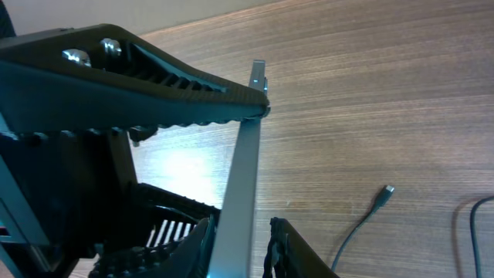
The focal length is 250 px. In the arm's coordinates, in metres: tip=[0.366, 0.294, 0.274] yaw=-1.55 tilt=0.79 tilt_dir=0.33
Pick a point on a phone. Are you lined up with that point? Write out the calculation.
Phone: at (246, 154)
Spot straight below the gripper: (244, 230)
Gap right in the image ≈ 0.005 m
Gap up in the image ≈ 0.026 m
Image right, in the arm's axes = (cos(yaw), sin(yaw)) = (cos(-1.55), sin(-1.55)) = (0.021, -1.000)
Image up, in the arm's axes = (-sin(yaw), cos(yaw)) = (1.000, 0.021)
Move = gap right * image right + gap up * image up = 0.005 * (0.021, -1.000) + 0.026 * (1.000, 0.021) = (0.026, -0.004) m
Target = tip + move = (0.366, 0.294) + (0.026, -0.004) = (0.392, 0.290) m
Length of the move = sqrt(0.026^2 + (-0.004)^2) = 0.026 m
Lined up (within 0.02 m)? 0.026 >= 0.02, so no
